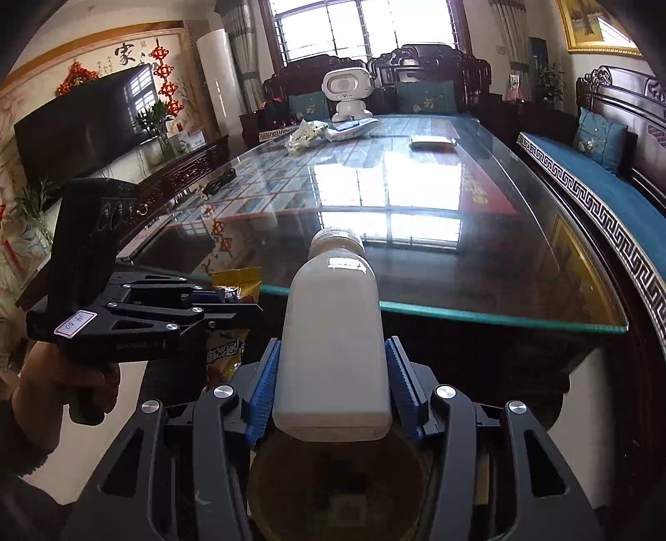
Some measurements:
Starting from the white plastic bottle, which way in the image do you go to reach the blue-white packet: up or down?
up
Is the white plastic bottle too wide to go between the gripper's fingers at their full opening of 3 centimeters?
yes
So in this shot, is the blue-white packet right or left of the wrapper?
right
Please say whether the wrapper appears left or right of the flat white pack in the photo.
left
